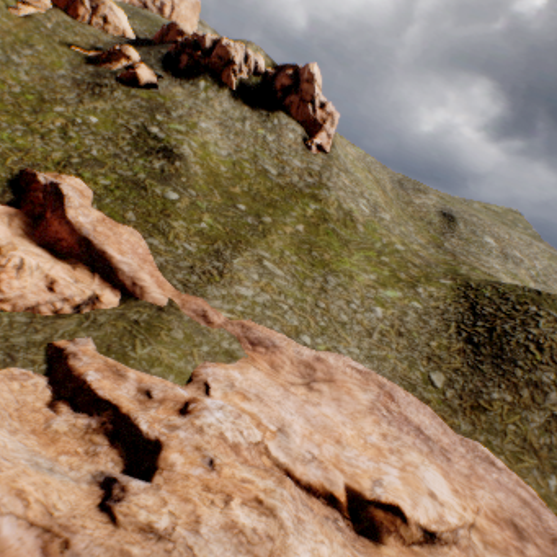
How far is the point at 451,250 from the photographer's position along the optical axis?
65158 millimetres

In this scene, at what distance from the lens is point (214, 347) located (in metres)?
31.2

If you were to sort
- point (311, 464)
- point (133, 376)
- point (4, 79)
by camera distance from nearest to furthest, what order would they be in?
point (311, 464)
point (133, 376)
point (4, 79)

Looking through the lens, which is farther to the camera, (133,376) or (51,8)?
(51,8)

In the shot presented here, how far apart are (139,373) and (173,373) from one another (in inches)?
93.6

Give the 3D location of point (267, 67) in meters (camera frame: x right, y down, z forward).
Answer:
(-1.38, -28.48, 73.18)

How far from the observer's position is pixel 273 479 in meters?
19.2

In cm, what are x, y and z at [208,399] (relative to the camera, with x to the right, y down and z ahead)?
(-315, 557, 2365)

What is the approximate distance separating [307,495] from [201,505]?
6.54 meters

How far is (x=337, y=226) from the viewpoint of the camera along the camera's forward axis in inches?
2107

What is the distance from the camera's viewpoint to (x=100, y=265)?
3411cm

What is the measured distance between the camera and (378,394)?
103ft

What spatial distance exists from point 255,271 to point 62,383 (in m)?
18.5

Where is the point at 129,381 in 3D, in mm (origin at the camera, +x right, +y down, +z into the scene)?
(-7043, 4976, 24935)

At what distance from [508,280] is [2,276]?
54.6 metres

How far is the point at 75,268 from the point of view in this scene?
110 feet

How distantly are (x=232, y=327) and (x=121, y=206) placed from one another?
641 inches

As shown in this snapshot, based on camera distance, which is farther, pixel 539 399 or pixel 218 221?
pixel 218 221

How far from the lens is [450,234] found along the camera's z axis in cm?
7158

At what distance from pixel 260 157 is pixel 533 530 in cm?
4609

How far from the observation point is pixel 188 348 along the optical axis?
99.2ft

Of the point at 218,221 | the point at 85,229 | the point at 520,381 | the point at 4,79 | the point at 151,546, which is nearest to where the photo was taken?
the point at 151,546

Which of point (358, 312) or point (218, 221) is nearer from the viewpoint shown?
point (358, 312)
